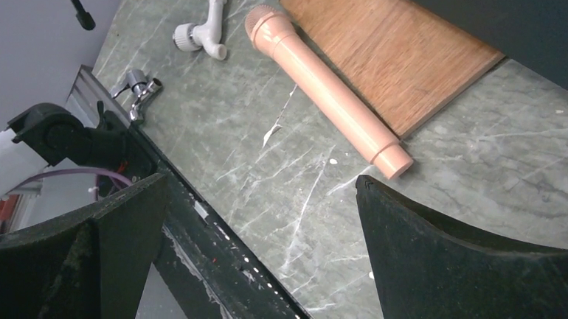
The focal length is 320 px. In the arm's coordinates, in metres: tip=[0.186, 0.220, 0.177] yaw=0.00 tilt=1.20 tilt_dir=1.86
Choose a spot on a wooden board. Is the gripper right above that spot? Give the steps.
Wooden board: pixel (409, 60)
Going straight down, the gripper lands at: (381, 198)
Offset right in the picture ≈ 0.038 m
Offset up in the picture ≈ 0.112 m
Picture right, in the arm's axes = (cos(yaw), sin(yaw)) = (cos(0.00), sin(0.00)) = (1.000, 0.000)
Picture up, in the arm's axes = (-sin(yaw), cos(yaw)) = (0.000, 1.000)
Move = offset right × picture right + offset up × picture up = 0.038 × (1.000, 0.000) + 0.112 × (0.000, 1.000) = (0.038, 0.112) m
Goal = tip + move = (0.186, 0.220) + (0.038, 0.112) = (0.224, 0.332) m
Length of the move = √(0.038² + 0.112²) = 0.118 m
Lined up (within 0.02 m)? 0.118 ≥ 0.02, so no
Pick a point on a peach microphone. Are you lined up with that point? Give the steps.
Peach microphone: pixel (270, 29)
Going straight down, the gripper lands at: (381, 198)
Offset right in the picture ≈ -0.084 m
Offset up in the picture ≈ 0.172 m
Picture right, in the arm's axes = (cos(yaw), sin(yaw)) = (cos(0.00), sin(0.00)) = (1.000, 0.000)
Picture up, in the arm's axes = (-sin(yaw), cos(yaw)) = (0.000, 1.000)
Move = offset right × picture right + offset up × picture up = -0.084 × (1.000, 0.000) + 0.172 × (0.000, 1.000) = (-0.084, 0.172) m
Goal = tip + move = (0.186, 0.220) + (-0.084, 0.172) = (0.102, 0.392) m
Length of the move = √((-0.084)² + 0.172²) = 0.191 m
Lined up (within 0.02 m)? 0.191 ≥ 0.02, so no
